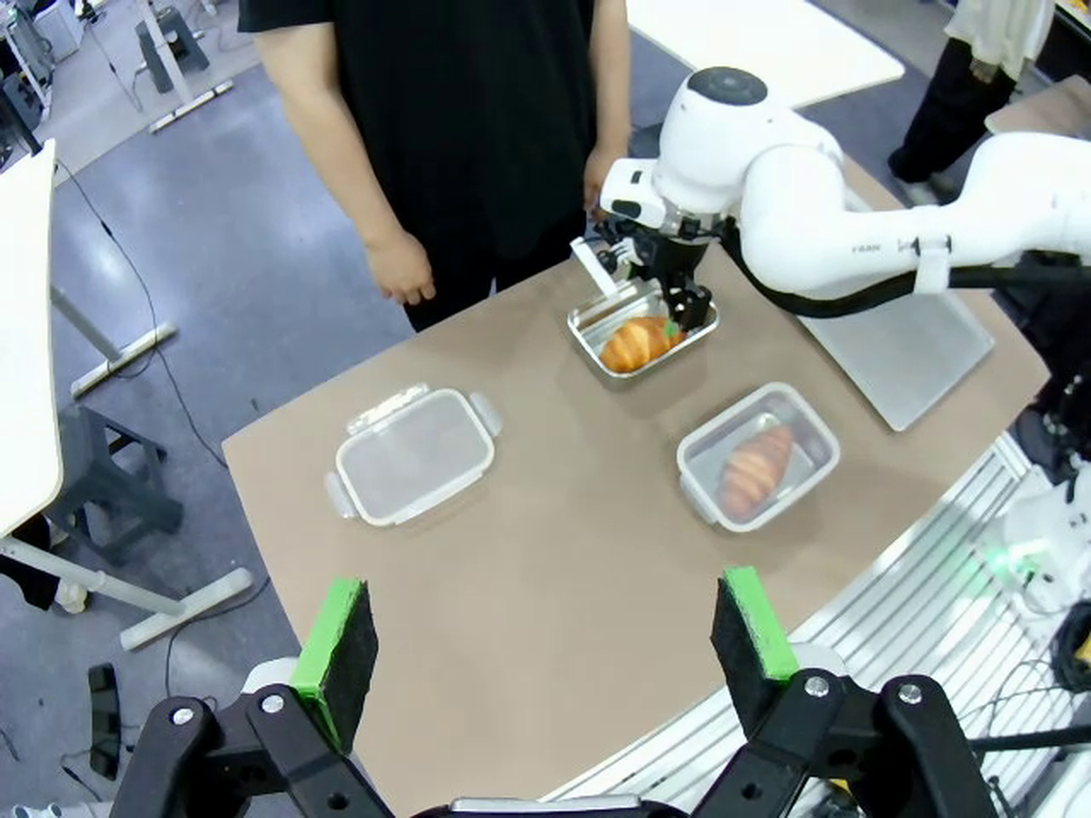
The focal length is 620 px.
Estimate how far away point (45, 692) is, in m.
1.38
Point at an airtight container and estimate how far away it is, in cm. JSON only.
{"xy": [759, 457], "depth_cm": 73.7}
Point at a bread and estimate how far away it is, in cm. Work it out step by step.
Pixel: (634, 341)
Edges: (626, 322), (652, 360)
Size in pixels = √((652 - 626)² + (360 - 322)²) = 46 px
Real size ≈ 6.0 cm
Distance = focal length × real size / size in pixels = 620 × 6.0 / 46 = 80.9 cm
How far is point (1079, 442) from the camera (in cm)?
168.4
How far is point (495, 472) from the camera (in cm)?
76.1
